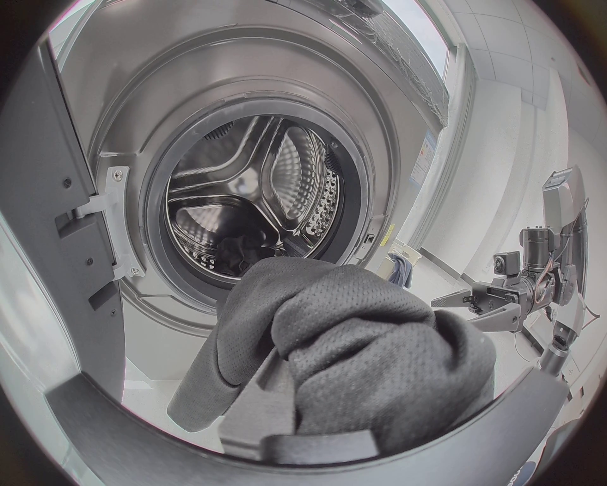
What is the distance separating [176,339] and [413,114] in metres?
0.55

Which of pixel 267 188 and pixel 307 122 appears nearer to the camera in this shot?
pixel 307 122

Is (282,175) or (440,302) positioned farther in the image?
(282,175)

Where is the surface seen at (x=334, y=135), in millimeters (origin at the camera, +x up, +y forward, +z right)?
(125, 170, 35)

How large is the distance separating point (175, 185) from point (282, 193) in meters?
0.31

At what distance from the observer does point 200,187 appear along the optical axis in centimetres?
37.3

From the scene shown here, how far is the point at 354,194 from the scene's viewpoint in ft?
0.84

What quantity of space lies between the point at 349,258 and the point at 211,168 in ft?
1.29

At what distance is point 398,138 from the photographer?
20.7cm

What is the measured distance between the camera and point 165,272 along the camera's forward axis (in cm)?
16.3

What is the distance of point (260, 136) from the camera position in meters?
0.37

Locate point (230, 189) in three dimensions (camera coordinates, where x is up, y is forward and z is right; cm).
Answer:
(14.3, 40.8, -19.7)

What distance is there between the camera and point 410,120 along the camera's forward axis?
0.644 ft

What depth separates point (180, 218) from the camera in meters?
0.39

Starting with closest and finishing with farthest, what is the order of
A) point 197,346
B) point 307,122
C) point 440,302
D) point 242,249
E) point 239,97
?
point 239,97, point 307,122, point 440,302, point 197,346, point 242,249

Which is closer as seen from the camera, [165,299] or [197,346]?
[165,299]

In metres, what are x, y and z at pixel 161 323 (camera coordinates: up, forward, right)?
(-0.127, 0.189, -0.222)

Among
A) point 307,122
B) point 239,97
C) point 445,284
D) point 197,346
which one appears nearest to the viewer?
point 239,97

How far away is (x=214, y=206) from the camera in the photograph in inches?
16.49

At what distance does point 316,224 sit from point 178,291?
44.2 centimetres

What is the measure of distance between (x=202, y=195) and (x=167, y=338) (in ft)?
1.13

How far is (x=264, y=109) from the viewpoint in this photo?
12.6 cm

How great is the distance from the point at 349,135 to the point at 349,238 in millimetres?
173
